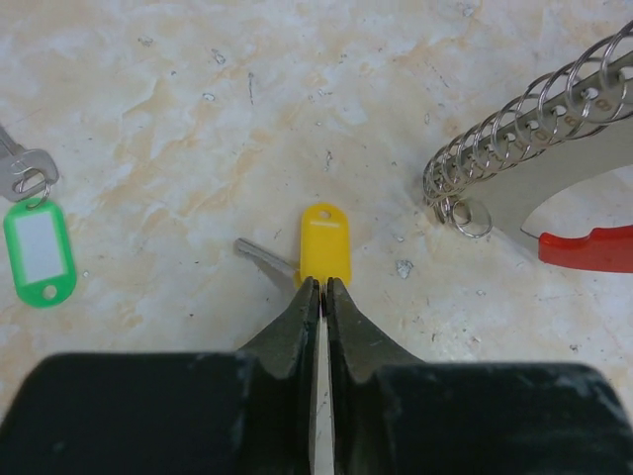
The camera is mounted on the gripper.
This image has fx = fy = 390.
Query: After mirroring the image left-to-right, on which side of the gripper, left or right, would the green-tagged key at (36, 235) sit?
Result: right
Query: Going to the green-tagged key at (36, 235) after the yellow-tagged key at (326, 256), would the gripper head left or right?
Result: left
